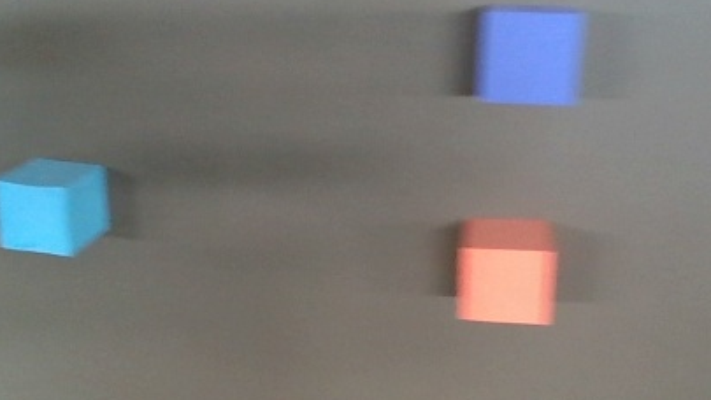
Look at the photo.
1. Pushing the sky-blue block at x=50, y=202 over toward the orange block at x=506, y=255: left or right, camera view?
right
2. For a person facing the camera, which one is on their left, the sky-blue block at x=50, y=202 or the orange block at x=506, y=255?
the orange block
